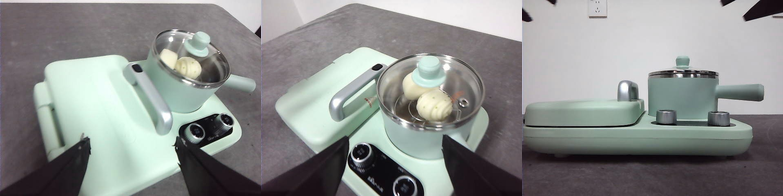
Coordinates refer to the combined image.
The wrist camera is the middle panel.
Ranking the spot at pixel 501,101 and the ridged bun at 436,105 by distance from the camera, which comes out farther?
The more distant is the spot at pixel 501,101.
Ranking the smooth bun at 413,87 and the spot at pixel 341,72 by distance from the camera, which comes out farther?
The more distant is the spot at pixel 341,72.
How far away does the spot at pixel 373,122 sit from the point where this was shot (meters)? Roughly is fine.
Its depth is about 0.35 meters.
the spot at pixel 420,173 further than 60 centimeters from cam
nope
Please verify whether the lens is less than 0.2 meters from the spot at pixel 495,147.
nope
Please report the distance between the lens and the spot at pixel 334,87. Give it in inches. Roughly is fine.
About 15 inches from the camera.
